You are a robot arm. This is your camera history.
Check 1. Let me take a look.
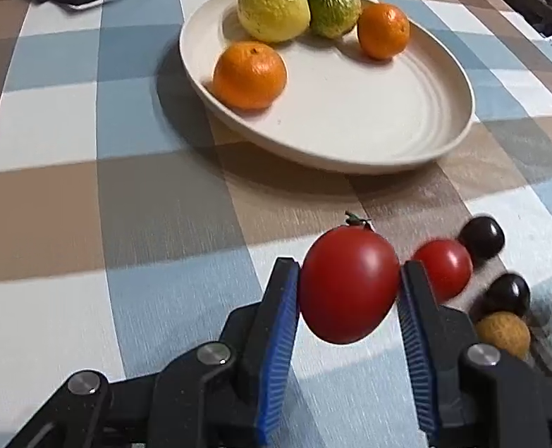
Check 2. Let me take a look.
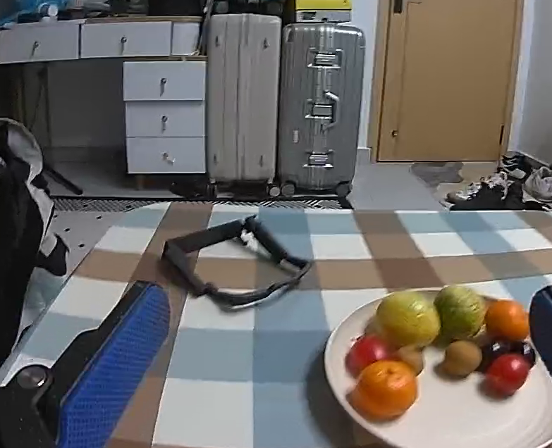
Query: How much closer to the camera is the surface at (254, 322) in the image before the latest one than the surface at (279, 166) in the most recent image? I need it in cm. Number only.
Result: 178.9
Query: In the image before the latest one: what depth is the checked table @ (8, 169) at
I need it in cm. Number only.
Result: 19.8
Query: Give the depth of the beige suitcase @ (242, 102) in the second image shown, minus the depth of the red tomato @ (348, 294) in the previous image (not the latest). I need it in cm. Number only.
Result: 160.4
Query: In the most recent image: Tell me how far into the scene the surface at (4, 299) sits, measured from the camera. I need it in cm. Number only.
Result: 61.5
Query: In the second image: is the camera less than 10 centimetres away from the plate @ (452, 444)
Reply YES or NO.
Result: NO
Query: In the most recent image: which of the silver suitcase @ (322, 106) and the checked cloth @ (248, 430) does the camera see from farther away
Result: silver suitcase
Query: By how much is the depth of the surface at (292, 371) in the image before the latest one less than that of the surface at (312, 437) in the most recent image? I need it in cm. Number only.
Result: 9.5
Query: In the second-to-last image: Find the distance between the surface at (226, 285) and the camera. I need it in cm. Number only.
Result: 18.8
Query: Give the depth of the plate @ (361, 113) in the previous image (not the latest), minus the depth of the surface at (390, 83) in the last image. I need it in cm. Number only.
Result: -198.7
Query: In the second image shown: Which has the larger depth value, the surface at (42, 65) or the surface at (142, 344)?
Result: surface at (42, 65)
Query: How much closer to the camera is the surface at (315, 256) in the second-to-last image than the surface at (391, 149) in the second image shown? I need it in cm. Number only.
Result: 230.7
